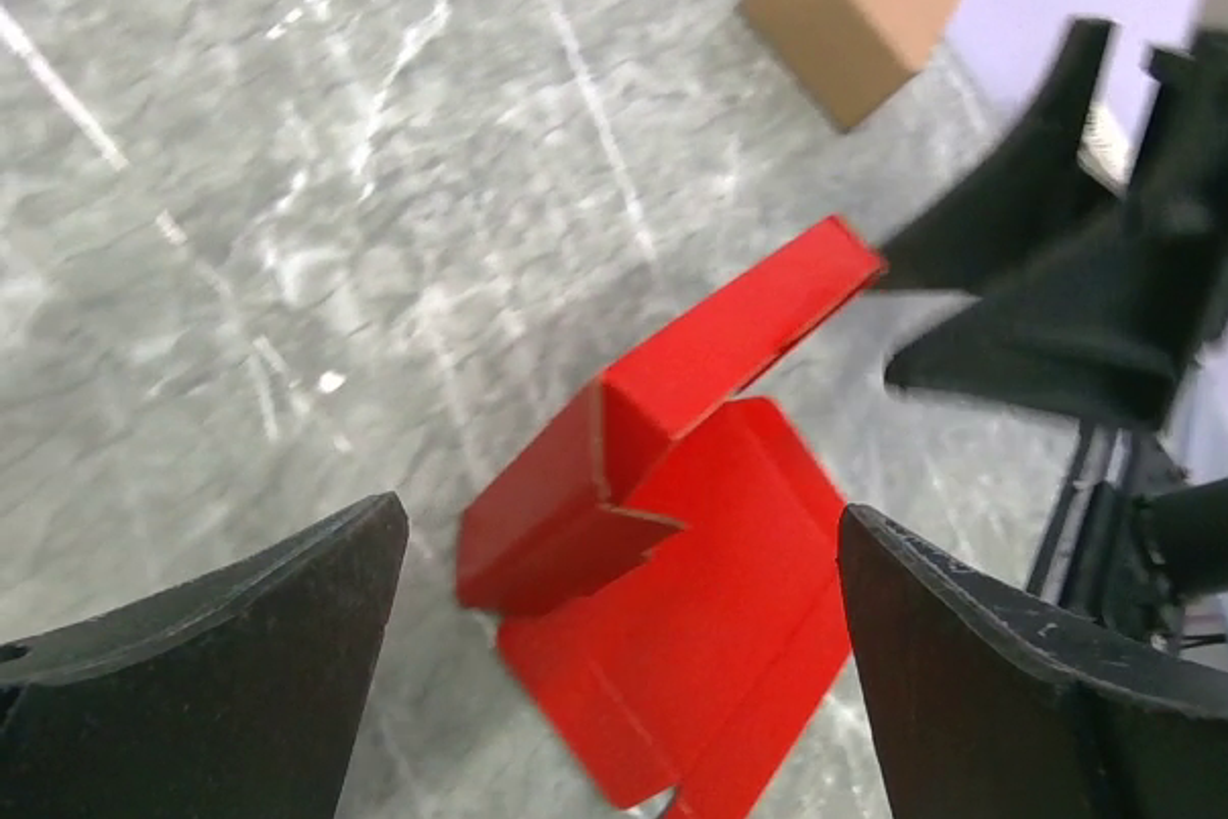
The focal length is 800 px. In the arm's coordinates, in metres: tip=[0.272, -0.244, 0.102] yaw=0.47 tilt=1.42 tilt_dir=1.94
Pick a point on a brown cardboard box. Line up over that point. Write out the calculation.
Brown cardboard box: at (852, 7)
Where the gripper would land: (437, 623)
Offset right in the picture: about 0.150 m
Offset up in the picture: about 0.329 m
Picture right, in the arm's axes = (cos(yaw), sin(yaw)) = (cos(0.47), sin(0.47)) = (0.892, 0.453)
Picture up, in the arm's axes = (-sin(yaw), cos(yaw)) = (-0.453, 0.892)
Move = offset right * picture right + offset up * picture up = 0.150 * (0.892, 0.453) + 0.329 * (-0.453, 0.892) = (-0.015, 0.361) m
New position = tip + move = (0.272, -0.244) + (-0.015, 0.361) = (0.257, 0.117) m
Length of the move = sqrt((-0.015)^2 + 0.361^2) = 0.361 m
Lined up to begin with (within 0.02 m)? 0.361 >= 0.02, so no
